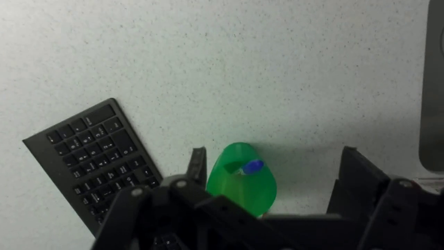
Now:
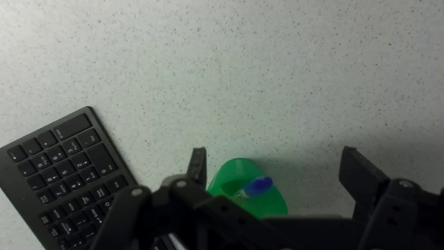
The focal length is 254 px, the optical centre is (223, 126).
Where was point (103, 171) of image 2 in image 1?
[125, 151]
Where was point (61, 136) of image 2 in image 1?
[90, 123]
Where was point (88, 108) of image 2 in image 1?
[112, 99]
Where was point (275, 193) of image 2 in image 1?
[267, 172]
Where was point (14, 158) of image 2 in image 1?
[52, 141]
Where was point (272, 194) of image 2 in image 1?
[265, 173]
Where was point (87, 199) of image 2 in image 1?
[112, 174]
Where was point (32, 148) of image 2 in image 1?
[66, 132]
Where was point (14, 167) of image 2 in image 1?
[51, 148]
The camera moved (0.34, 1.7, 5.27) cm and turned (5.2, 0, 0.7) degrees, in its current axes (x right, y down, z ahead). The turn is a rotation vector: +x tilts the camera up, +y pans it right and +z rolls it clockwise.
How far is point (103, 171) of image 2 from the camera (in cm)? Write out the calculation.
Match in image 1: (125, 151)
Lens distortion: small
Corrected for the turn = (125, 151) rotated by (-5.2, 0, -0.7) degrees = (124, 176)
Parallax in x = 124 - 103 = 21 px
Pixels from centre = 124 - 223 = -99 px
Depth = (focal length * move right - pixels from centre * move ahead) / parallax = (254 * 0.34 - (-99) * 5.27) / 21 = (86.36 - (-521.73)) / 21 = 608.09 / 21 = 29.0 cm
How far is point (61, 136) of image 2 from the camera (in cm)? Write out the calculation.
Match in image 1: (90, 123)
Lens distortion: small
Corrected for the turn = (90, 123) rotated by (-5.2, 0, -0.7) degrees = (90, 148)
Parallax in x = 90 - 61 = 29 px
Pixels from centre = 90 - 223 = -133 px
Depth = (focal length * move right - pixels from centre * move ahead) / parallax = (254 * 0.34 - (-133) * 5.27) / 29 = (86.36 - (-700.91)) / 29 = 787.27 / 29 = 27.1 cm
